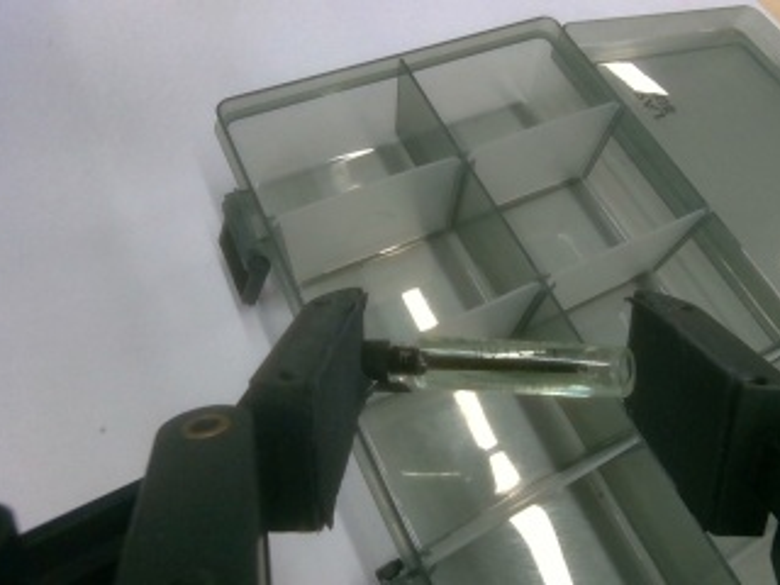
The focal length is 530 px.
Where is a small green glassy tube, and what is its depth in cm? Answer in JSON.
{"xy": [537, 369], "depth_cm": 8.4}
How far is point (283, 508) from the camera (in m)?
0.07
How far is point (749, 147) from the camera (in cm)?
23.7
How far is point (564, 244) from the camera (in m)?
0.21
